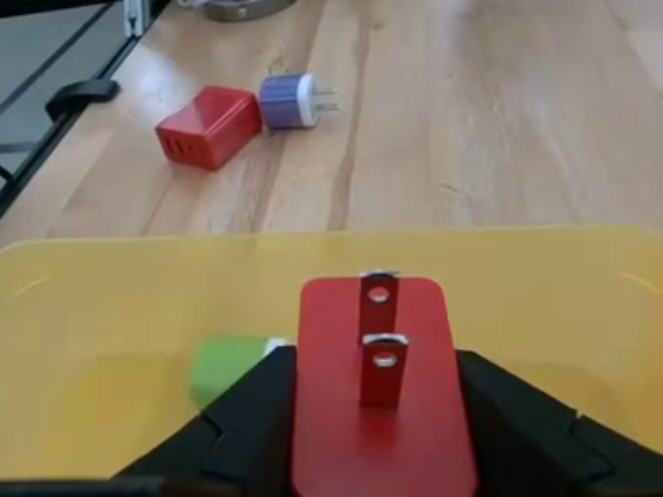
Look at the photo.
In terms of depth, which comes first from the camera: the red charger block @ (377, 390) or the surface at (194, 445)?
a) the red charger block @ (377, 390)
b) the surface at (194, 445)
b) the surface at (194, 445)
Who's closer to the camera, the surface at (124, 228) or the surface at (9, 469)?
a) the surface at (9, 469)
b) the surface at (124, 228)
a) the surface at (9, 469)
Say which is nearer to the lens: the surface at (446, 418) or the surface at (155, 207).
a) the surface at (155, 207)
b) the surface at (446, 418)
b) the surface at (446, 418)
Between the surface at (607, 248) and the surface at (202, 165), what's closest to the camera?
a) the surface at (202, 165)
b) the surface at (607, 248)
b) the surface at (607, 248)
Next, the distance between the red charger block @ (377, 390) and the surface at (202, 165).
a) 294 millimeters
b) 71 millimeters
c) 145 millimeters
a) 294 millimeters
